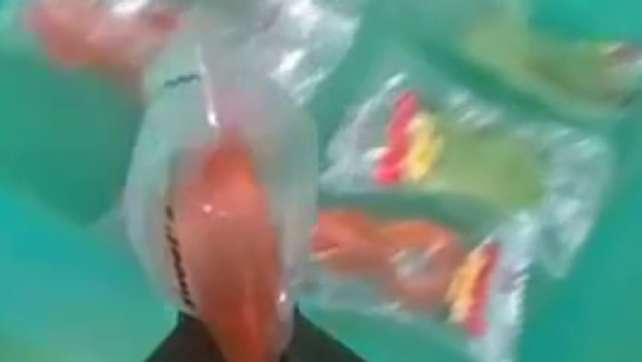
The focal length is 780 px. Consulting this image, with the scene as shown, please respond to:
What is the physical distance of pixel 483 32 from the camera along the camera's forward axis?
0.218 meters

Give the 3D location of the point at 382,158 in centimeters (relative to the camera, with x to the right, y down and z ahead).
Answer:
(1.5, -0.6, 20.7)

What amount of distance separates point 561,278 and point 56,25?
149 mm

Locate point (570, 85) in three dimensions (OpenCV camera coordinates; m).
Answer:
(0.065, -0.025, 0.226)

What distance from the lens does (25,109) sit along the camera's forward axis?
19.1 centimetres

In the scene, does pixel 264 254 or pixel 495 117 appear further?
pixel 495 117

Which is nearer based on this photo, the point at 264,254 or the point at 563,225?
the point at 264,254

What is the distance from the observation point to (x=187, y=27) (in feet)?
0.619

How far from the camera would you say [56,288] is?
0.653 feet

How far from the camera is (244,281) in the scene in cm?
9.2

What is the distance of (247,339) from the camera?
0.092m

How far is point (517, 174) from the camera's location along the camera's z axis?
0.719 feet

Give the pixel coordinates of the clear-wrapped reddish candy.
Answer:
[225, 208]

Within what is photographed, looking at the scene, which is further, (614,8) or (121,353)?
(614,8)

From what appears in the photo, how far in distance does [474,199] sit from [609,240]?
0.136 ft

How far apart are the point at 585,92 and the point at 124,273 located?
133 millimetres

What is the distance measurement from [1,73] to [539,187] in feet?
0.473

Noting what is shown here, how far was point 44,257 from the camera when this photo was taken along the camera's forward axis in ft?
0.645
